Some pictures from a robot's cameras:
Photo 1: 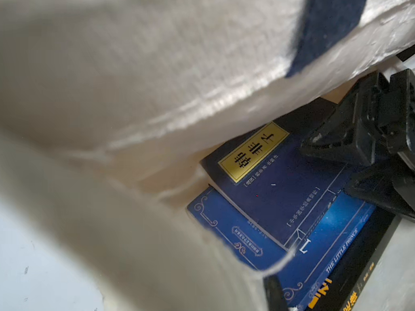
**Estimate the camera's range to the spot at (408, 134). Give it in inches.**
That's 5.9 inches.

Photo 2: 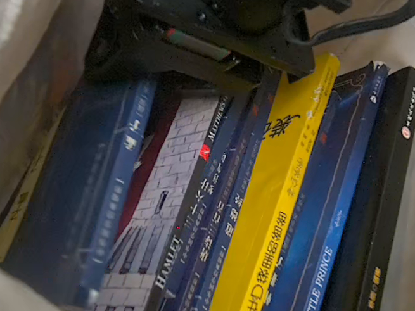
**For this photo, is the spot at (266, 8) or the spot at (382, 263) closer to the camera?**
The spot at (266, 8) is closer to the camera.

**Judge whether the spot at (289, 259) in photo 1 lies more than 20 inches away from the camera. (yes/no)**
no

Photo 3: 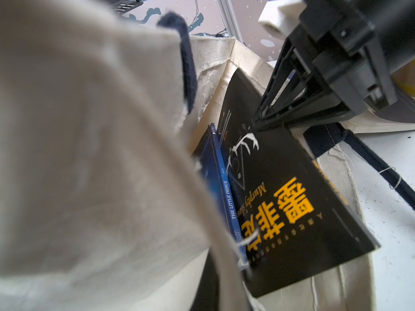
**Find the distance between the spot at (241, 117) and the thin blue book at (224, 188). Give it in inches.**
3.4 inches or so.

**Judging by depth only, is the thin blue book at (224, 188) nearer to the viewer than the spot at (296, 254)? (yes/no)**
no

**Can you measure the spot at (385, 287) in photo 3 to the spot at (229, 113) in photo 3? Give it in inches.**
About 9.4 inches apart.

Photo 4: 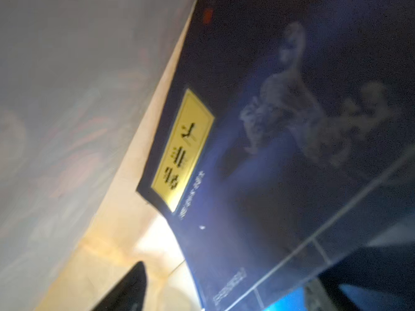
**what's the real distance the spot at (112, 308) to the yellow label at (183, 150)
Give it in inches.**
It's about 3.1 inches.

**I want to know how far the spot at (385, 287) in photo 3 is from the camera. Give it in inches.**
Looks like 6.3 inches.

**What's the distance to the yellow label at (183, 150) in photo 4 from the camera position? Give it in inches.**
The camera is 5.1 inches from the yellow label at (183, 150) in photo 4.

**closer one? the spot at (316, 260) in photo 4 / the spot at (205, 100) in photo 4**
The spot at (316, 260) in photo 4, I think.

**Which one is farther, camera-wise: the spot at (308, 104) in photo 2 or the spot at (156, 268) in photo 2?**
The spot at (308, 104) in photo 2, I'd say.

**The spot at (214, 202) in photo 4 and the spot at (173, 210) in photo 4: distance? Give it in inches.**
Just about 1.7 inches.

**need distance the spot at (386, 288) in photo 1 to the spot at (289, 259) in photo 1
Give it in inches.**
My estimate is 3.0 inches.

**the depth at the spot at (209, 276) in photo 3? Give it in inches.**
2.6 inches from the camera.

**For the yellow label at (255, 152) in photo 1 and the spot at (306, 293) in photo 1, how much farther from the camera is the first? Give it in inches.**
Just about 3.7 inches.

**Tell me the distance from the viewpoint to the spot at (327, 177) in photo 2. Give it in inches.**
It's roughly 8.9 inches from the lens.

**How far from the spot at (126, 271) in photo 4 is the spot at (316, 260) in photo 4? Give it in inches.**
Just about 8.5 inches.

